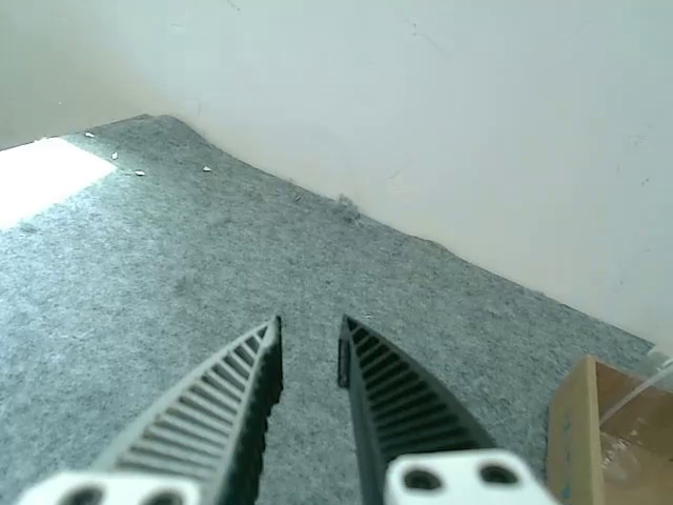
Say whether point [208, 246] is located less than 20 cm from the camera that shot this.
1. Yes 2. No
2.
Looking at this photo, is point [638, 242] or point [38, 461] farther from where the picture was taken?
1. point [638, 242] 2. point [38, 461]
1.
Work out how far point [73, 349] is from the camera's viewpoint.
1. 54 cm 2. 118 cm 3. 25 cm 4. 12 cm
3.
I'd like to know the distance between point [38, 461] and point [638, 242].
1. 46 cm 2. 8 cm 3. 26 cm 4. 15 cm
1.
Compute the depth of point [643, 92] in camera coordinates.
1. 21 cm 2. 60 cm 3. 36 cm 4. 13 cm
3.
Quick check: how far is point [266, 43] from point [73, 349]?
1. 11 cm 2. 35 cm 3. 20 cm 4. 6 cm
2.
